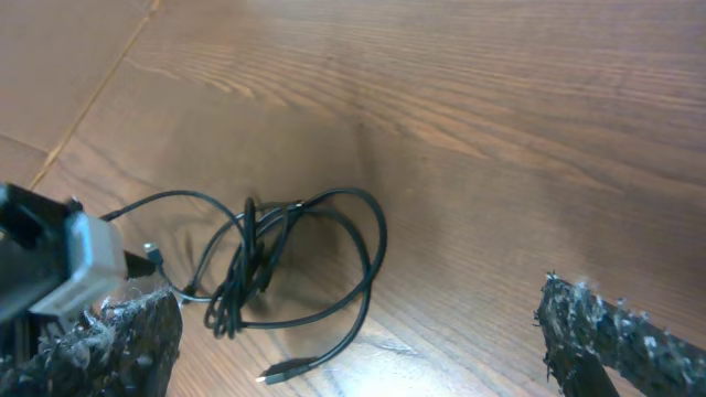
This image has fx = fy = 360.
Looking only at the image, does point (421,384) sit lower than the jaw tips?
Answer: yes
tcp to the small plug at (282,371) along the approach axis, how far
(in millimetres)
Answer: 169
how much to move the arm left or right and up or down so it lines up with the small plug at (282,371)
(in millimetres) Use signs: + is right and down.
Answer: -65, +223
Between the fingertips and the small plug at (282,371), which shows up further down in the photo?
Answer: the small plug at (282,371)
